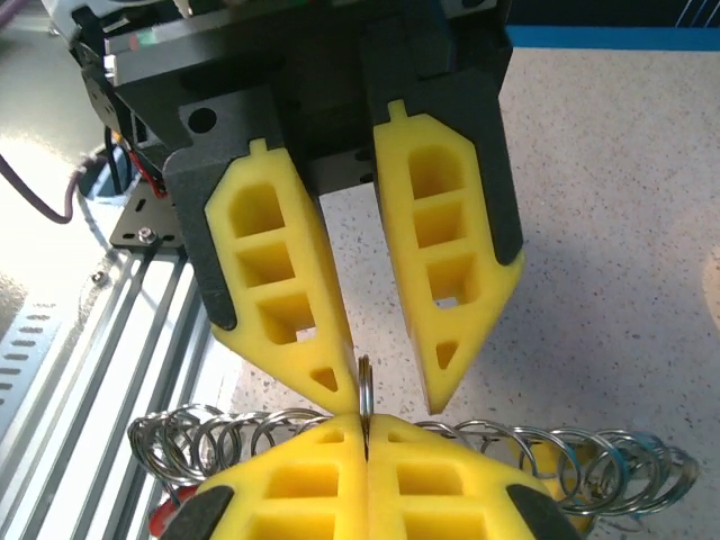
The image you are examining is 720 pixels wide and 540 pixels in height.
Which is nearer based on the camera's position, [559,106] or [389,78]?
[389,78]

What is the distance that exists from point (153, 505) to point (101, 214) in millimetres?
260

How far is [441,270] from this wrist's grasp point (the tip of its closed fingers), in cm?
3.9

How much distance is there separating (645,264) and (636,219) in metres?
0.049

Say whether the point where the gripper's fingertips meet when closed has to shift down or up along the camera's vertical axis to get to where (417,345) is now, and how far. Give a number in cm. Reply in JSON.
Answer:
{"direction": "up", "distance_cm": 1.9}

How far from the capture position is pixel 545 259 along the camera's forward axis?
36.0 centimetres

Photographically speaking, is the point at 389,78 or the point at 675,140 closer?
the point at 389,78

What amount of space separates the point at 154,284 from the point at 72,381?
0.296 feet

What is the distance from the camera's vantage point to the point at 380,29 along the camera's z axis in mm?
92

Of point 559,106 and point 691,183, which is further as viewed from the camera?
point 559,106

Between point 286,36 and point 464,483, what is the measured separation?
0.091 metres

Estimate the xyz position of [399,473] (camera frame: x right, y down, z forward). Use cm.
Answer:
(0.6, 3.2, 7.0)

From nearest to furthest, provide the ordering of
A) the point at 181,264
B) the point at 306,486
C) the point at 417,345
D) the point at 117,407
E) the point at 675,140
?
the point at 306,486, the point at 417,345, the point at 117,407, the point at 181,264, the point at 675,140

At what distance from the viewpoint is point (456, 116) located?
0.091 metres

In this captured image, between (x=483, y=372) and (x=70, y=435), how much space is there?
0.280 metres

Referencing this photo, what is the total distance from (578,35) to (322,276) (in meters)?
0.638

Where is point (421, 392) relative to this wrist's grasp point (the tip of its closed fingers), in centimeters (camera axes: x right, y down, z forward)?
(3.9, 4.5, 20.7)

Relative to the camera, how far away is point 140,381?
309 mm

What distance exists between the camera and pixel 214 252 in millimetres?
91

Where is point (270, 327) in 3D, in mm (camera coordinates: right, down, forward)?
(-20, 11, 95)

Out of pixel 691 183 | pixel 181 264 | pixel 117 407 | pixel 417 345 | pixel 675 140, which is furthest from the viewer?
pixel 675 140

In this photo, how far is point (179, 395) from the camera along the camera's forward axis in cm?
30.5

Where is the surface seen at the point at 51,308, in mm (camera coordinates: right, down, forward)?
(-243, 27, 342)

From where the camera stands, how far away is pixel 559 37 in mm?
564

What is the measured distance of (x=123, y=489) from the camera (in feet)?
0.887

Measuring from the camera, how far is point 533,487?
0.208 ft

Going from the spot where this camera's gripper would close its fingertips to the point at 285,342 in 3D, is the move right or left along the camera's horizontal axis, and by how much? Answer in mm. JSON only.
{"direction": "left", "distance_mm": 18}
